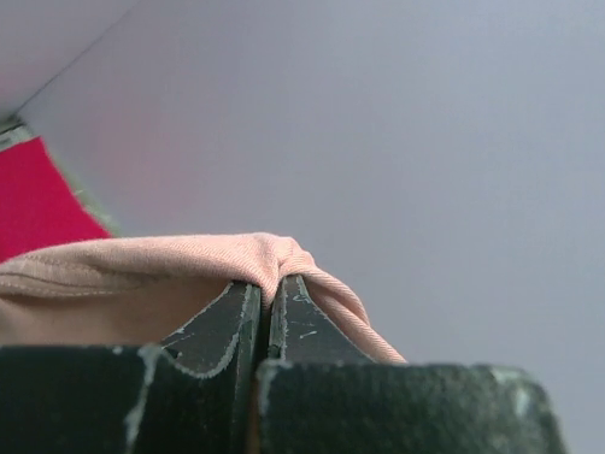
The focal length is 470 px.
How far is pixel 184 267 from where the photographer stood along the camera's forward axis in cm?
12.4

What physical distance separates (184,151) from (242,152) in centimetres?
10.3

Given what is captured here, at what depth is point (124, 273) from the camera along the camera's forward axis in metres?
0.13

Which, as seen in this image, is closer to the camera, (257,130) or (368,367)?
(368,367)

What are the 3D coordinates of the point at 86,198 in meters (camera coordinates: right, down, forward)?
(-0.395, -0.053, 0.849)

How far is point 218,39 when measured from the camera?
0.72 metres

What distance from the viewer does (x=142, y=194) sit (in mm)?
855

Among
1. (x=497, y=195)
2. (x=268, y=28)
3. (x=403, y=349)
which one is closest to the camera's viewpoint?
(x=268, y=28)

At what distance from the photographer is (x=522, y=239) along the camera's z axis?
801mm

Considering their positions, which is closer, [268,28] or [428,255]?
[268,28]

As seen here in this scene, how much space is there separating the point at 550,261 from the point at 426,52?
41.6cm

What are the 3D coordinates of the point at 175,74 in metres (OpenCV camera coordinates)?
(-0.207, -0.249, 0.754)

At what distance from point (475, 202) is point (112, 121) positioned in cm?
63.1

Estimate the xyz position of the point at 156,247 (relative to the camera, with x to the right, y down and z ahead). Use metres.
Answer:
(-0.039, 0.005, 0.126)

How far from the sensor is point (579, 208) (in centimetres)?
76.6

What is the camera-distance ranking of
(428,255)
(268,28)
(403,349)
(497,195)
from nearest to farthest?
(268,28)
(497,195)
(428,255)
(403,349)

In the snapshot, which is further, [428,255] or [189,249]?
[428,255]

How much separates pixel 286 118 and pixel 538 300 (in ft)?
1.80

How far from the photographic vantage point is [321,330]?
89mm

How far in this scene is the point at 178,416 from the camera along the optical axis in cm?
4.6

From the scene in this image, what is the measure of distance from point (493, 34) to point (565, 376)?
649mm

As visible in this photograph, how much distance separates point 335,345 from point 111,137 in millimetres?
828

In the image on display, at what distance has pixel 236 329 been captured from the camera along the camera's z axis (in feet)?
0.29
